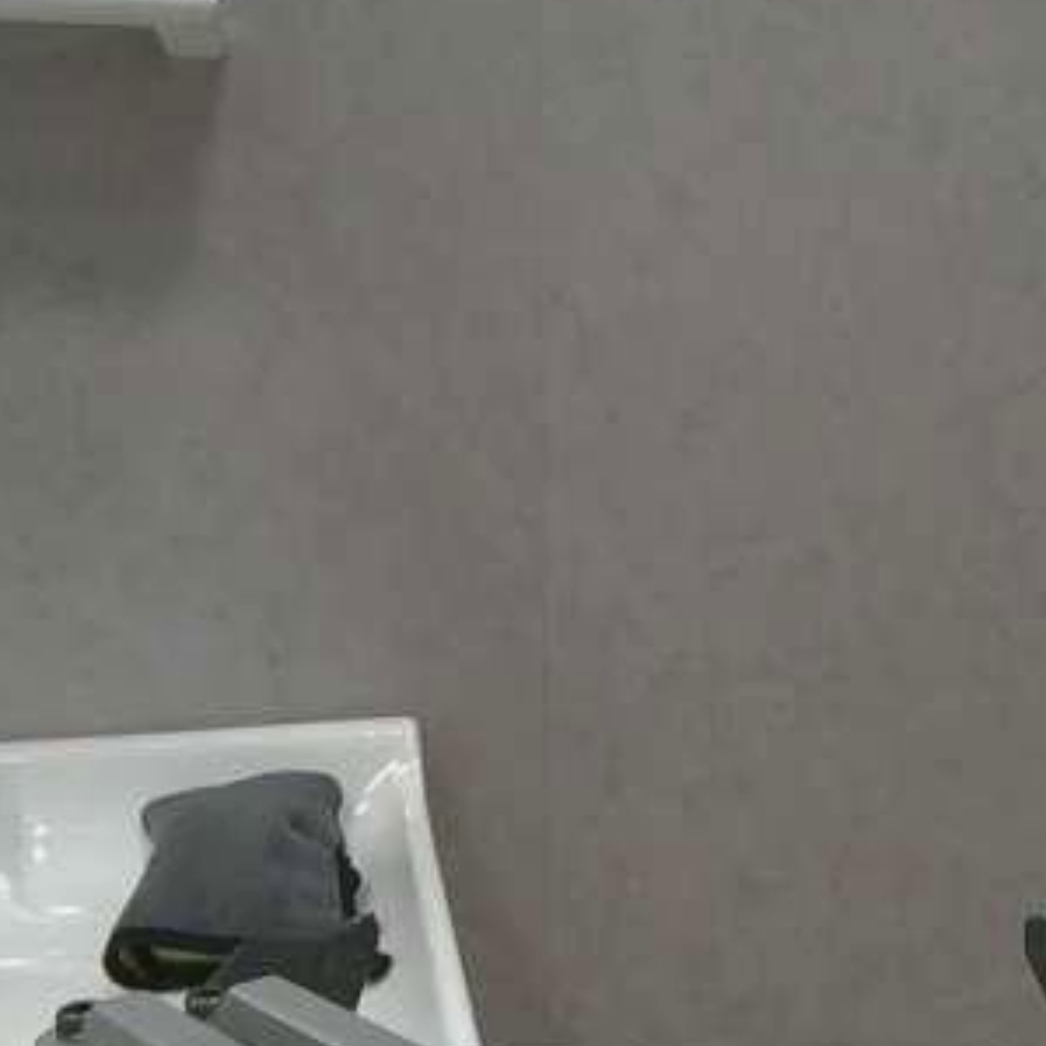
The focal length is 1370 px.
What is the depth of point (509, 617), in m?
0.815
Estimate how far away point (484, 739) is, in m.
0.831
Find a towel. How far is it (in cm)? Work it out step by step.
Location: (246, 872)
Edge pixels: (140, 874), (367, 891)
Apparent size = √((367 - 140)² + (891 - 874)²) = 228 px
True size ≈ 10.8 cm
Distance from the camera = focal length · true size / apparent size = 1370 · 10.8 / 228 = 64.9 cm
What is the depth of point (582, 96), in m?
0.749
